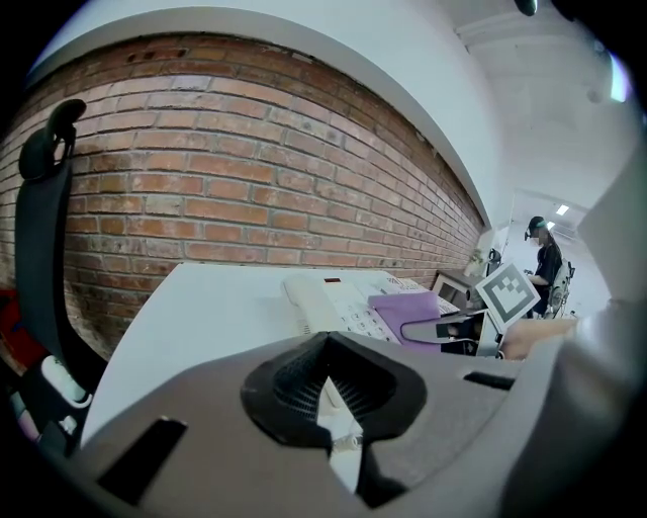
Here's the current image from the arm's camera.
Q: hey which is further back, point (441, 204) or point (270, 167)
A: point (441, 204)
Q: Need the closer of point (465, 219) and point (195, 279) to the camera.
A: point (195, 279)
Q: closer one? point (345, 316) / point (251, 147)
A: point (345, 316)
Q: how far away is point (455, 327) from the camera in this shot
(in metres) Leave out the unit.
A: 0.152
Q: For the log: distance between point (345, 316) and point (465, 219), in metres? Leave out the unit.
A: 1.619
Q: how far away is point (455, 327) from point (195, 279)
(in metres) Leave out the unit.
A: 0.500
